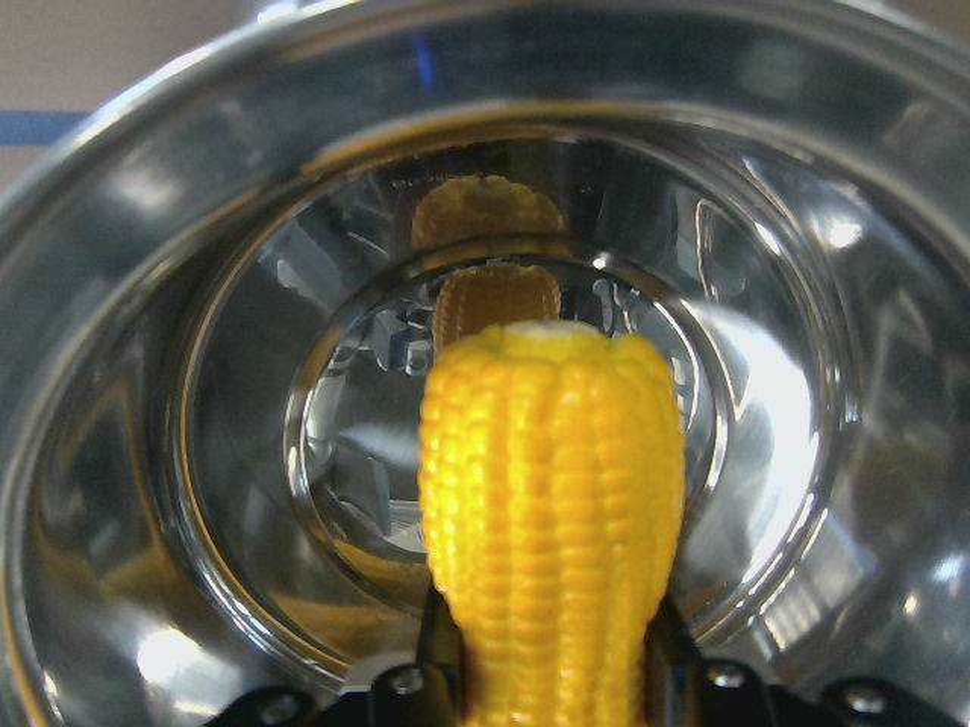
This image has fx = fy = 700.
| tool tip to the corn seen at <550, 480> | 5.2 centimetres |
